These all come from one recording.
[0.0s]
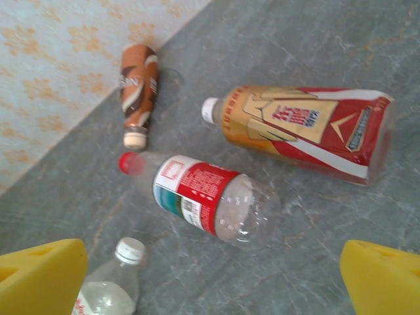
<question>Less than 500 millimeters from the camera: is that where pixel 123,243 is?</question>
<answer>yes</answer>
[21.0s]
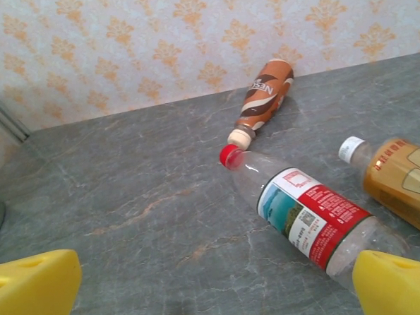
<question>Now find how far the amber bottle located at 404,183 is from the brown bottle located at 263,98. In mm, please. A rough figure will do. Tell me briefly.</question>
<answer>approx 226 millimeters</answer>
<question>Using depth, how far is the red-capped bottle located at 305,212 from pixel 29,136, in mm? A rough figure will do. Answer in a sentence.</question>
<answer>That's roughly 738 millimeters.</answer>
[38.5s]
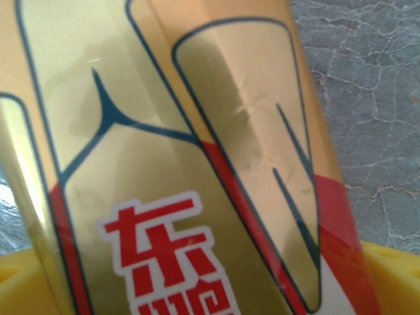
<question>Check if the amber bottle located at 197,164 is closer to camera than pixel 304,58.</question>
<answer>yes</answer>
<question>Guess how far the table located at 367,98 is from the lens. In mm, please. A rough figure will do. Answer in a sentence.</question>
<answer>That's 93 millimeters.</answer>
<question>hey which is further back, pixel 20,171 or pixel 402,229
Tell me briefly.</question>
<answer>Looks like pixel 402,229.</answer>
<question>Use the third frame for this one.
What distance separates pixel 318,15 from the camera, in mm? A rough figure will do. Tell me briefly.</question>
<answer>Around 88 millimeters.</answer>
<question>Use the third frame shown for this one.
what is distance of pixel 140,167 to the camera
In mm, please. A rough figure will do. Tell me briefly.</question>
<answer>Maybe 37 millimeters.</answer>
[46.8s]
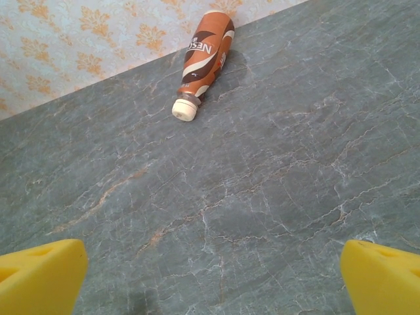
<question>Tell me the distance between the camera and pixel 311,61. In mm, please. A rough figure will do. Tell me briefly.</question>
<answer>Somewhere near 336 millimeters.</answer>
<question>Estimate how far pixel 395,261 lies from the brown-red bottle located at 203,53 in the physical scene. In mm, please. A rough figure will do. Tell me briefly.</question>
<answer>Best guess: 331 millimeters.</answer>
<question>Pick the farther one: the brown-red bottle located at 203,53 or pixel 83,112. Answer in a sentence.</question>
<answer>That would be pixel 83,112.</answer>
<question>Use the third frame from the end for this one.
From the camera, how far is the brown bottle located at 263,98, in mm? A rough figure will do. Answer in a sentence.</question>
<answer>I'd say 411 millimeters.</answer>
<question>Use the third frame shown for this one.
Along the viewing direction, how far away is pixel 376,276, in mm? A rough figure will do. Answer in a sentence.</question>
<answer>I'd say 73 millimeters.</answer>
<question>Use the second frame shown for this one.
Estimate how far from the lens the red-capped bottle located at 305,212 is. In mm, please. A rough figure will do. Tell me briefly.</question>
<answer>Approximately 246 millimeters.</answer>
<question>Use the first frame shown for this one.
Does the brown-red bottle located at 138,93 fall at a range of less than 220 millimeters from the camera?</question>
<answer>no</answer>
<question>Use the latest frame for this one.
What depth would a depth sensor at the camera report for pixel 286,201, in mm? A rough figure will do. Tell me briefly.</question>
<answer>Somewhere near 255 millimeters.</answer>
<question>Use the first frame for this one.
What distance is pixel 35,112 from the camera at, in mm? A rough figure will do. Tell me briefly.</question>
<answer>Approximately 518 millimeters.</answer>
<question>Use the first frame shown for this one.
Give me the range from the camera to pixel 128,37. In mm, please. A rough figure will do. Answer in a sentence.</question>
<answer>I'd say 449 millimeters.</answer>
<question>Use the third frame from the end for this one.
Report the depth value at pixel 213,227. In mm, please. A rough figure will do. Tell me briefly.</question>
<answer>Around 337 millimeters.</answer>
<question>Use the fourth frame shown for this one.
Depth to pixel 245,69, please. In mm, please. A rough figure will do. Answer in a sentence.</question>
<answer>It's roughly 376 millimeters from the lens.</answer>
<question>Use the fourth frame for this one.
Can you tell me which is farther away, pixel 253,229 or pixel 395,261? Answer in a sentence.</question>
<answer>Pixel 253,229 is more distant.</answer>
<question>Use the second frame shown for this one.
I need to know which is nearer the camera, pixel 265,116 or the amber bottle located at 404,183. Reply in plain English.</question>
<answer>The amber bottle located at 404,183, by the look of it.</answer>
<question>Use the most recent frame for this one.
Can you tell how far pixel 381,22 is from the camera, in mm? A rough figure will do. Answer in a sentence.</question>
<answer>I'd estimate 324 millimeters.</answer>
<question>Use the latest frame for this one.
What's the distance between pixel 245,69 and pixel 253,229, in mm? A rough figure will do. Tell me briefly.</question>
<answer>Best guess: 234 millimeters.</answer>
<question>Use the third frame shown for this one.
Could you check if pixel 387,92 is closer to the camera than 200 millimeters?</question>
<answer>yes</answer>
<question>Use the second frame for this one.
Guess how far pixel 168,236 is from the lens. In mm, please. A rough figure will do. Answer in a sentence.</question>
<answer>I'd say 350 millimeters.</answer>
